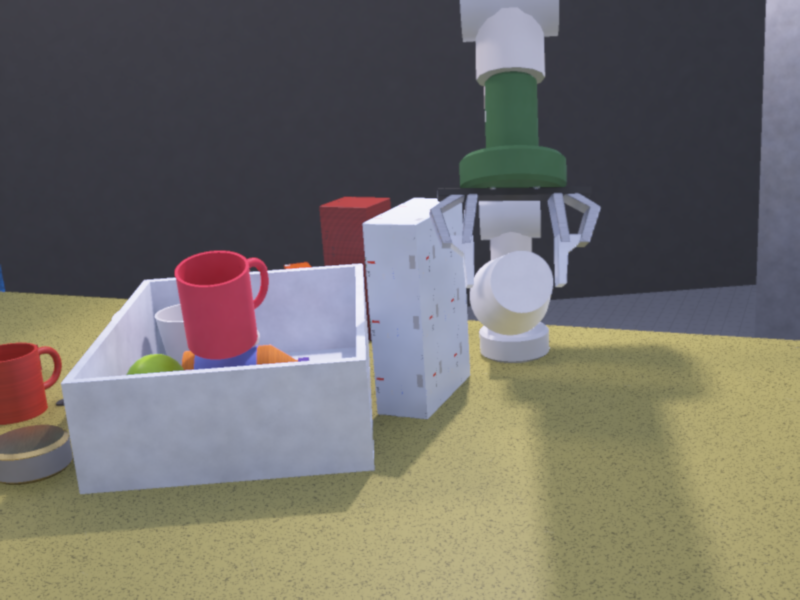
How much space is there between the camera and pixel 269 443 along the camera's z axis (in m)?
0.99

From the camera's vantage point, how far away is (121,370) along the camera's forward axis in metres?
1.16

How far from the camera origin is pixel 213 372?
966mm

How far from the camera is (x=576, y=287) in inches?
157.78

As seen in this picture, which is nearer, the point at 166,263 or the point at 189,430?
the point at 189,430

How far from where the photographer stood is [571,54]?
3.75 meters

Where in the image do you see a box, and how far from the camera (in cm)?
(415, 309), 108.5 cm

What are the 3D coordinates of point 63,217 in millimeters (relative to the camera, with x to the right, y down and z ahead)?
(-1321, -324, 3846)

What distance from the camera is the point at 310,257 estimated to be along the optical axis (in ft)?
12.89

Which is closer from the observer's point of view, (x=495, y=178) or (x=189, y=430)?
(x=495, y=178)

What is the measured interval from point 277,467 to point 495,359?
1.289 ft

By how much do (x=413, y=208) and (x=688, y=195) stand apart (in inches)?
118.77

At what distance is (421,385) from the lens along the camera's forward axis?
3.640ft

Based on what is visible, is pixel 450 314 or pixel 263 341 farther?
pixel 263 341

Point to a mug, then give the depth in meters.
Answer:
(219, 306), 1.087 meters

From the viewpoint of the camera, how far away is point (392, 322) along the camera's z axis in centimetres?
110.2

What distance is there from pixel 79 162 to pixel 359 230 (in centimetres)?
273.3

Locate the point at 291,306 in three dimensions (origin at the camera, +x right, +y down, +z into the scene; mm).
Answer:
(-150, 9, 1356)

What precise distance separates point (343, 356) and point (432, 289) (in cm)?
27.2
